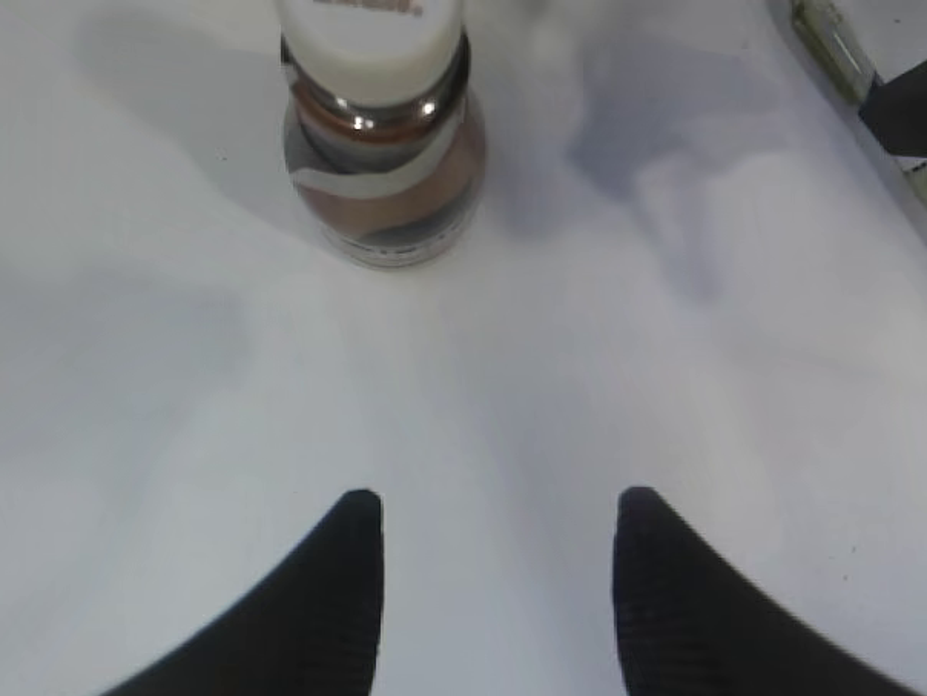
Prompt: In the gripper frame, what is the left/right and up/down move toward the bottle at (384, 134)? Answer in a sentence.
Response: The gripper should go 2.4 cm left and 5.7 cm up.

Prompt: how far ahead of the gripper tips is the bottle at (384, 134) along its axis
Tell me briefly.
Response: Looks like 6.0 cm.

